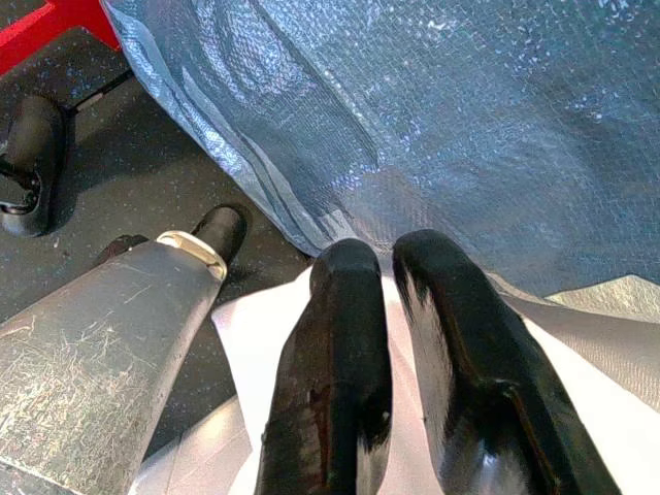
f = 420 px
[request] whats closer to the camera the point at <471, 155> or the point at <437, 468>
Options: the point at <437, 468> | the point at <471, 155>
[reply] the point at <437, 468>
[request] Out of the point at <524, 117> and the point at <287, 65>, which is closer in?
Options: the point at <287, 65> | the point at <524, 117>
[reply] the point at <524, 117>
[request] In this picture, how far from the camera is the point at <28, 372>?
Options: 0.148 meters | 0.071 meters
[reply] 0.148 meters
[request] Give me the depth of the point at <486, 191>.
Options: 0.057 meters | 0.169 meters | 0.098 meters | 0.033 meters
[reply] 0.169 meters
[request] What's the camera's distance to the point at <440, 256>?
Options: 0.081 meters | 0.042 meters | 0.022 meters | 0.012 meters
[reply] 0.081 meters
[request] Q: distance between the point at <471, 155> and the point at <440, 256>?
Options: 0.203 meters | 0.042 meters | 0.093 meters
[reply] 0.093 meters
